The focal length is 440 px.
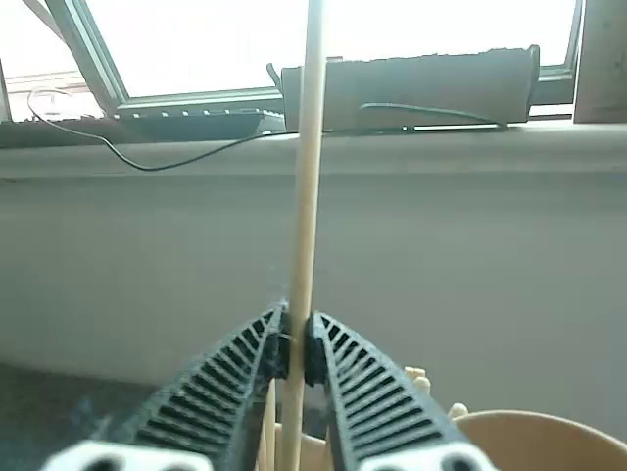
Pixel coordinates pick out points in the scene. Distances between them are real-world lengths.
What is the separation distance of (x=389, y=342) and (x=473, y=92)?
0.23 metres

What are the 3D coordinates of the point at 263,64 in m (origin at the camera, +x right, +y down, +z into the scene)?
(-0.097, -0.269, 0.694)

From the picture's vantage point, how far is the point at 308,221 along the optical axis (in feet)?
0.36

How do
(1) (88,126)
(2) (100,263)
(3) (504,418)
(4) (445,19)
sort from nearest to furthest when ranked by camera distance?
1. (3) (504,418)
2. (1) (88,126)
3. (2) (100,263)
4. (4) (445,19)

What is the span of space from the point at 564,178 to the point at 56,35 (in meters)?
0.78

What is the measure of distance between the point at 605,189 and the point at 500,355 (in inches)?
6.21

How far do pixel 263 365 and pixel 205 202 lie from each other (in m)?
0.34

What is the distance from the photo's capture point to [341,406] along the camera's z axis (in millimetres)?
89

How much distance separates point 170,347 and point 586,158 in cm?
43.2

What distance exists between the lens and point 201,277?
45.2 centimetres

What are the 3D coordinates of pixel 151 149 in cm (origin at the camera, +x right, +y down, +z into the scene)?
(-14.7, -7.3, 37.6)

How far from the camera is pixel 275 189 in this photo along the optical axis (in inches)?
15.68

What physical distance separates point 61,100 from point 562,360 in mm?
832

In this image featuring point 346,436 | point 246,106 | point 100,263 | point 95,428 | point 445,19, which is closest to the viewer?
point 346,436

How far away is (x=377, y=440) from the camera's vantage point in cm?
8.1

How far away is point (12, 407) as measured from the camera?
1.565 feet

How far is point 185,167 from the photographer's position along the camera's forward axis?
377 mm

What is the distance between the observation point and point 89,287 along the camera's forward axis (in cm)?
49.8

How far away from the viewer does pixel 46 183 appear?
474 millimetres

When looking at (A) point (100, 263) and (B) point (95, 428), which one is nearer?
(B) point (95, 428)

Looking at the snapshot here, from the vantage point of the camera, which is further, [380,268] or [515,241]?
[380,268]

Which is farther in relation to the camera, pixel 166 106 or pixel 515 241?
pixel 166 106

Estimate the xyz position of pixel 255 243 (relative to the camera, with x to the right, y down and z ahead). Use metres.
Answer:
(-0.067, 0.007, 0.422)
